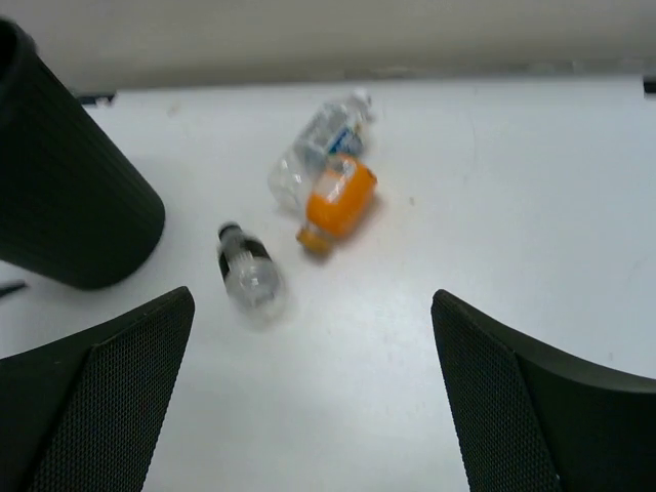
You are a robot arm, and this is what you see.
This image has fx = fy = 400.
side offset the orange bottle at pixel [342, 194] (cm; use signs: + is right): 2
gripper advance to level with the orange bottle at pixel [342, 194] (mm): 267
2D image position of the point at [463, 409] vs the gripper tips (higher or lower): lower
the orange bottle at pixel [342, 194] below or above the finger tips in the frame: above
